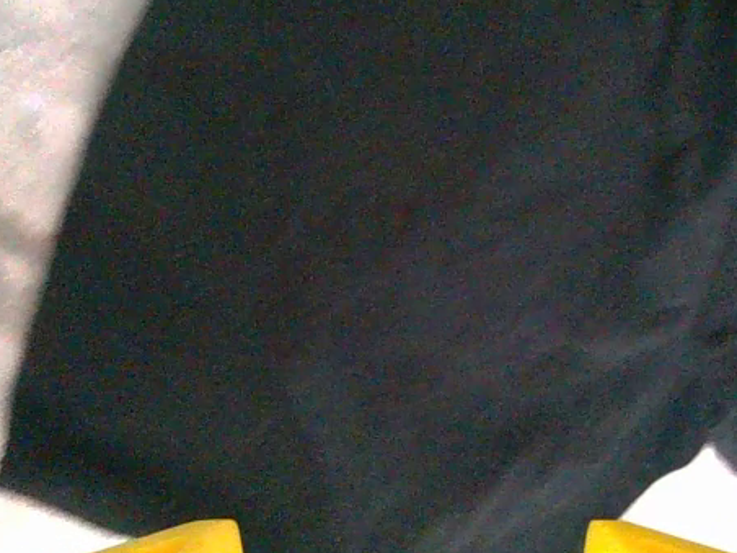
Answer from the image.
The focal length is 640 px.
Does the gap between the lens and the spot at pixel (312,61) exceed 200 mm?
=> No
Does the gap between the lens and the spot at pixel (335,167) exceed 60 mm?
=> Yes
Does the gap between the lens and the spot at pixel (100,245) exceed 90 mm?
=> Yes
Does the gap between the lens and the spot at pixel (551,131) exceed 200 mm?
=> No
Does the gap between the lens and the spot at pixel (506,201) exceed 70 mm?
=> Yes
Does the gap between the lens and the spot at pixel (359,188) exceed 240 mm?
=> No
